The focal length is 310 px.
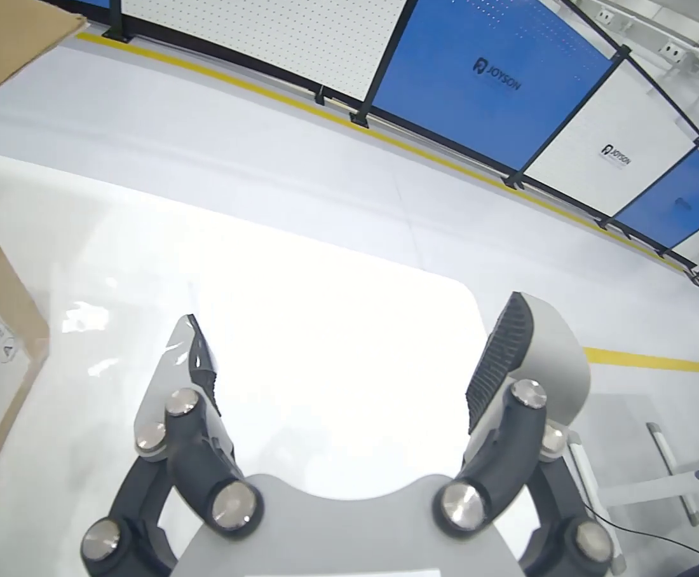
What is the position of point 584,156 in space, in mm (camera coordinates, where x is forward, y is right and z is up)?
(2393, 1965, 1088)

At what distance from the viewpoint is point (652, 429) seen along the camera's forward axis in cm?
140.3

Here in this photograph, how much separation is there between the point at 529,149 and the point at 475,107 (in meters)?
0.64

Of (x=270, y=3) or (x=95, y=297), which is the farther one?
(x=270, y=3)

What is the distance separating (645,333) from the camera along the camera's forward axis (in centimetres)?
195.1

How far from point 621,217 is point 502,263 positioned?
2.35 metres

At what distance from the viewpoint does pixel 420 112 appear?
213.0cm

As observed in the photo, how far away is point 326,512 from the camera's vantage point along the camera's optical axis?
60 millimetres

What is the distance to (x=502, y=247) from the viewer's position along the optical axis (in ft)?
5.95

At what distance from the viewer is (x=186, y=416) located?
82 mm

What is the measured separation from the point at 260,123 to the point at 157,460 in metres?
1.79

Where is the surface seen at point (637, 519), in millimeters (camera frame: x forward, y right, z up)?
(1032, 1090, -879)

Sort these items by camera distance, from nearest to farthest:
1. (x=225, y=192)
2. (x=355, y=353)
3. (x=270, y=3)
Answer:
1. (x=355, y=353)
2. (x=225, y=192)
3. (x=270, y=3)

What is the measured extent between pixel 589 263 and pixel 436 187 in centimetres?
139.4

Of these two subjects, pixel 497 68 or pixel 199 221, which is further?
pixel 497 68

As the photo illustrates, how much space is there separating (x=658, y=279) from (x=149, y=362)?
4.01m

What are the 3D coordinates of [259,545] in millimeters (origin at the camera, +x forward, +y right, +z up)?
(57, -17, -48)

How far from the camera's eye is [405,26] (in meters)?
1.70

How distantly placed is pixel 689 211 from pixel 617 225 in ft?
2.72

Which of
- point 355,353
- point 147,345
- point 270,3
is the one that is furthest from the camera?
point 270,3

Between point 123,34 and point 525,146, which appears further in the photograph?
point 525,146

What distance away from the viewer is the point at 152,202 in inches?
12.45

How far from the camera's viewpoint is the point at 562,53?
70.48 inches
